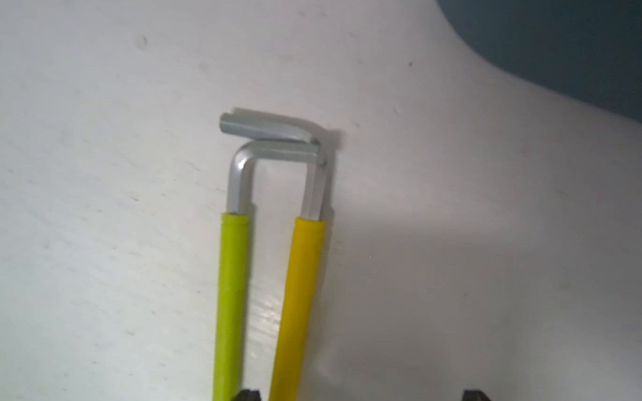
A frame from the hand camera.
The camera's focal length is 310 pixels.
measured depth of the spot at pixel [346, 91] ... 10.3 cm
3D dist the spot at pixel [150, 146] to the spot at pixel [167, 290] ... 4.7 cm
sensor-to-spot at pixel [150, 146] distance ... 11.6 cm
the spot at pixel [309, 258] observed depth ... 10.2 cm
